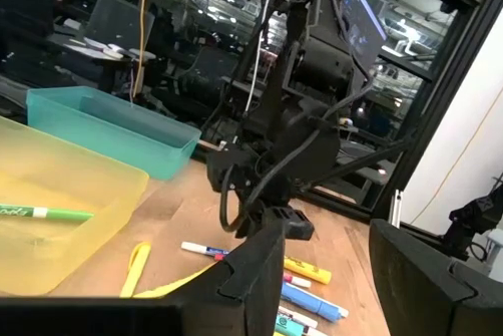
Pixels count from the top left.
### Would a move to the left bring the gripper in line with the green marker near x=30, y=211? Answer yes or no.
Yes.

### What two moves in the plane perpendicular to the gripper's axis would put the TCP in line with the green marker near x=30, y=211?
Left: 302 millimeters / down: 96 millimeters.

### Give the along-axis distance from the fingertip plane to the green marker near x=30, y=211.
219 millimeters.

